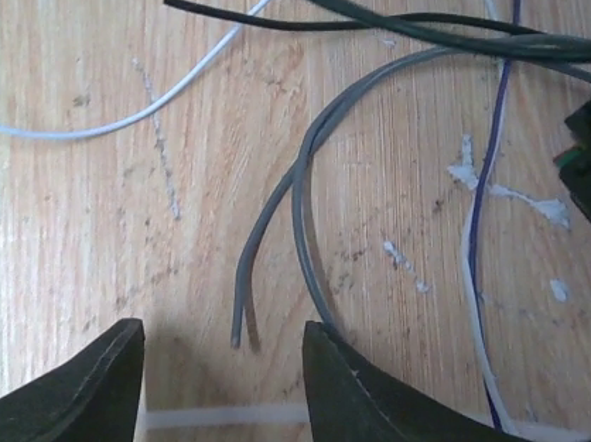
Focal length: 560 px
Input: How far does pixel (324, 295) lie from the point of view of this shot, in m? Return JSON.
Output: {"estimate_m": 0.164}
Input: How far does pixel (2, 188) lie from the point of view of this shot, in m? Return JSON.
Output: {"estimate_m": 0.159}
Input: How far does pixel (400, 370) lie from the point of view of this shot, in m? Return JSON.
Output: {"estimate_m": 0.162}
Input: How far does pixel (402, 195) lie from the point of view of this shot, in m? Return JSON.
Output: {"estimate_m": 0.172}
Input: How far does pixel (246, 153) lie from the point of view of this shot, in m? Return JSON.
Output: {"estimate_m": 0.170}
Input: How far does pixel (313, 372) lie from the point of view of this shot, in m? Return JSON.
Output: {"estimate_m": 0.133}
